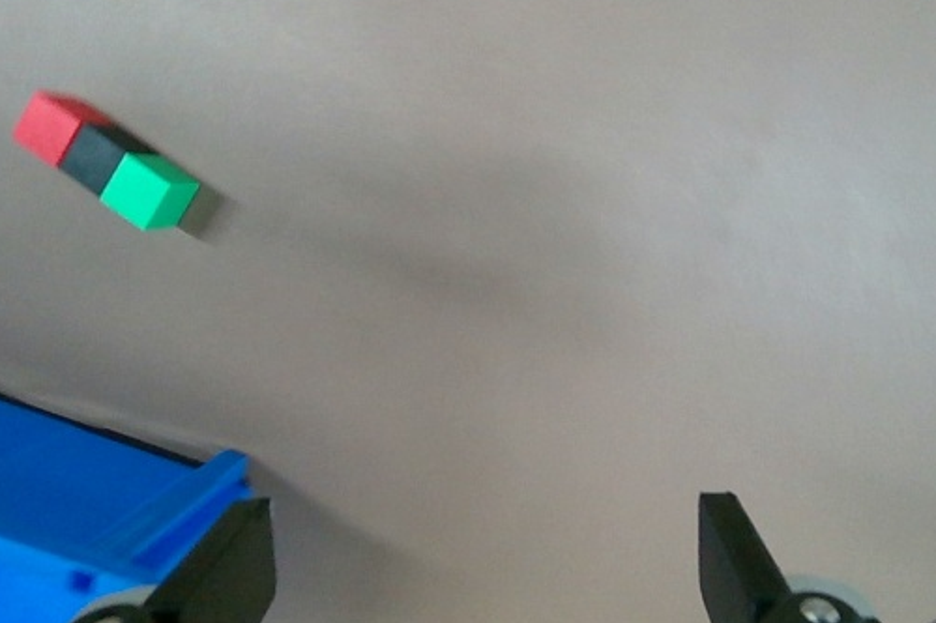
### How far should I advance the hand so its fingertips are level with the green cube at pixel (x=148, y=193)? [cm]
28.9cm

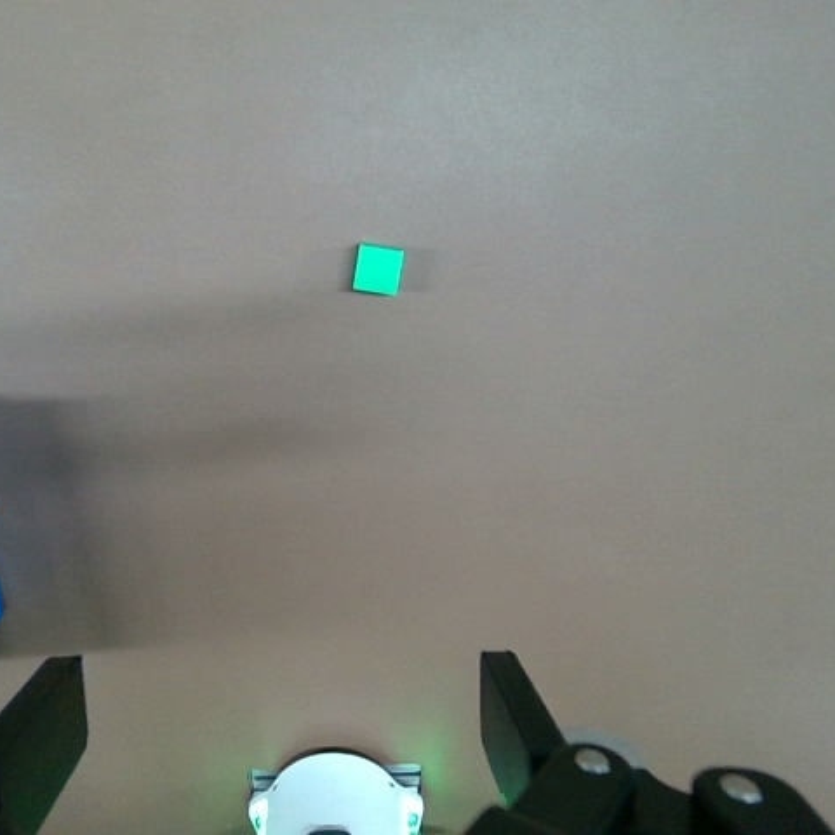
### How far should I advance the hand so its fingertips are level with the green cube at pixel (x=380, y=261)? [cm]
38.2cm

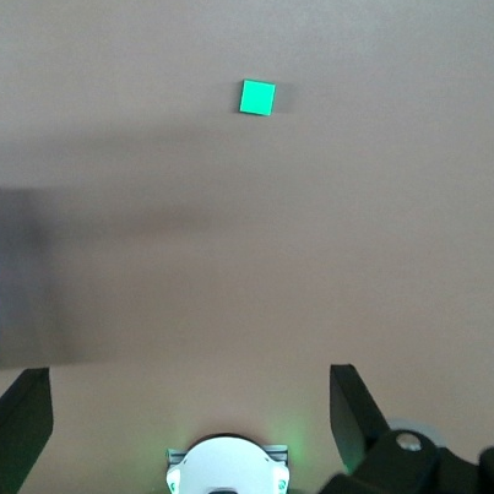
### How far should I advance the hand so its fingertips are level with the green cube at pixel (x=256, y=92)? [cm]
39.0cm

